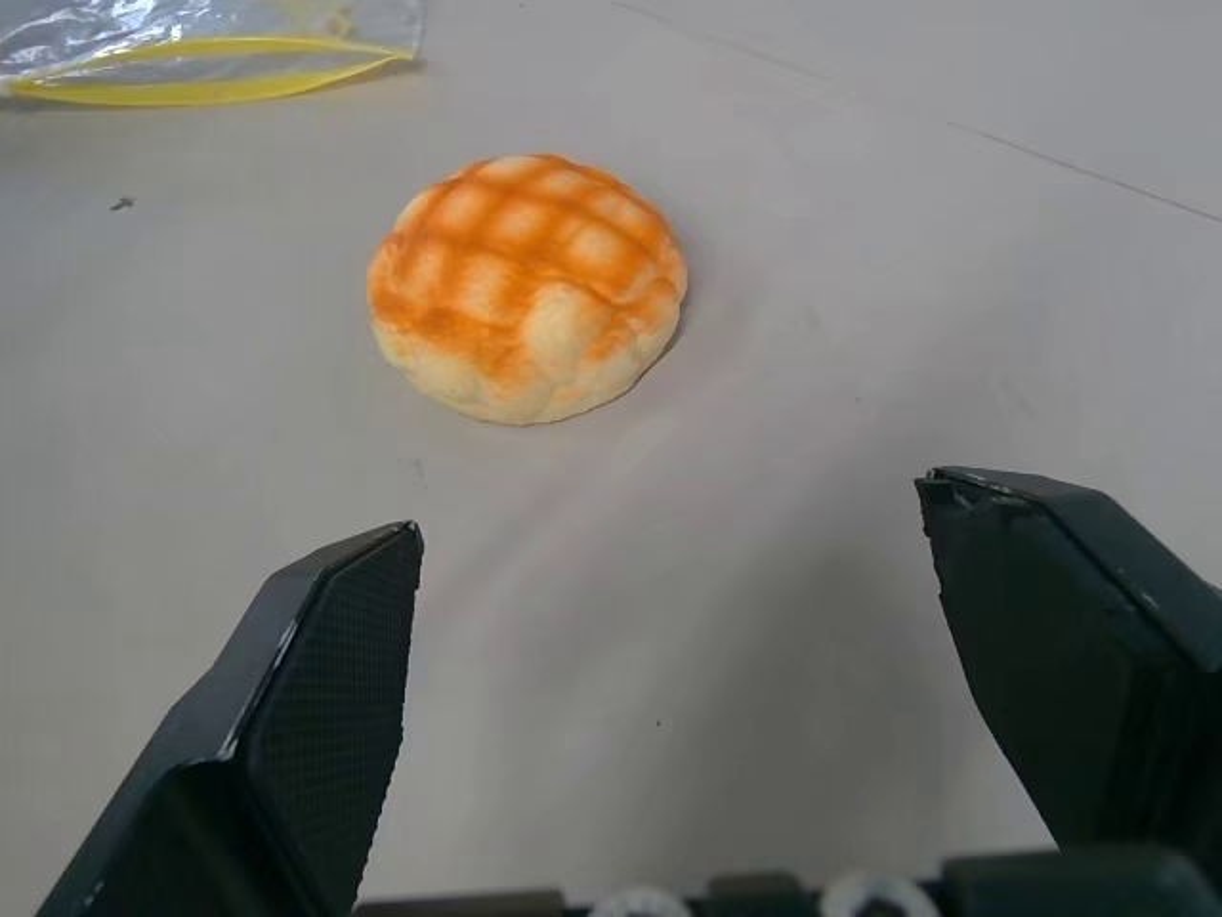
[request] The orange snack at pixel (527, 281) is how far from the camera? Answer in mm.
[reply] Close to 199 mm.
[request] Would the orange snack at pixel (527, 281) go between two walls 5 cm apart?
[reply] No.
